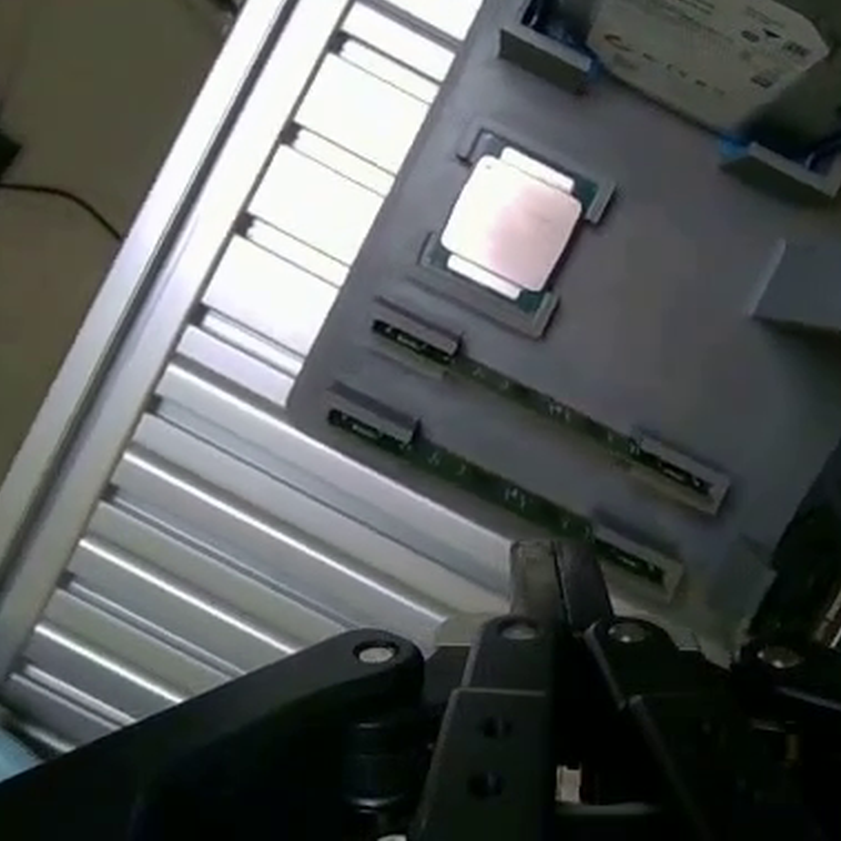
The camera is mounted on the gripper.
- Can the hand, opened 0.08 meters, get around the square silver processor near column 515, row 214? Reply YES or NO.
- YES
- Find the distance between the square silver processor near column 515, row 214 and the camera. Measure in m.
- 0.317 meters
